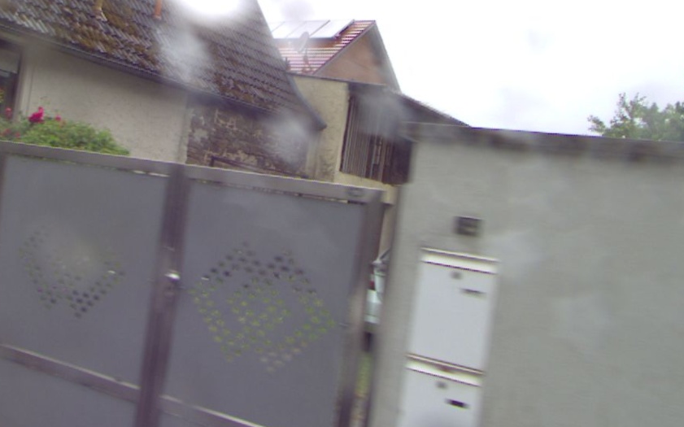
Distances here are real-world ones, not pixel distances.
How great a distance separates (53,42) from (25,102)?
39.5 inches

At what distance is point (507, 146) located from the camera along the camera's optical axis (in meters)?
24.3

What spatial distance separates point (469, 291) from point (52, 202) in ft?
7.23

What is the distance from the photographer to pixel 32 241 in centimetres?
409

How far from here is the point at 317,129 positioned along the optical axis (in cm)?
1808

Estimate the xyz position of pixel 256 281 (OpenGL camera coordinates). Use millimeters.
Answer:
(-387, -294, -3581)

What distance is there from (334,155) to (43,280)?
1407 cm

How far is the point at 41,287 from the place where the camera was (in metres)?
3.99

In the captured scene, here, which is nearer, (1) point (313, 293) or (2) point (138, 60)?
(1) point (313, 293)

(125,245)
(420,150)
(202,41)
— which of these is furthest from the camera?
(420,150)

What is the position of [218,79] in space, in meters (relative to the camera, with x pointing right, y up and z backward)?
(-2.40, 2.49, -15.33)

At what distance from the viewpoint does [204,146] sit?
1496 cm

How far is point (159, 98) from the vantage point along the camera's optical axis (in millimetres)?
14039

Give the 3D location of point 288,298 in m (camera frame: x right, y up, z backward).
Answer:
(-0.24, -0.35, -3.47)

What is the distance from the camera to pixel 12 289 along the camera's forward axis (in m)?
4.09

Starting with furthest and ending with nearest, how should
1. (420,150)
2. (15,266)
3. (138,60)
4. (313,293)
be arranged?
(420,150), (138,60), (15,266), (313,293)

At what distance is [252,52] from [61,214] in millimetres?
14225

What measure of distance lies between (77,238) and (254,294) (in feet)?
3.46

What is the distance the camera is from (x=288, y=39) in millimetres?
36553

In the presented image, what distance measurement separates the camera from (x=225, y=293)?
141 inches

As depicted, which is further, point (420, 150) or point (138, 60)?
point (420, 150)

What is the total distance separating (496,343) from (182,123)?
1230 centimetres
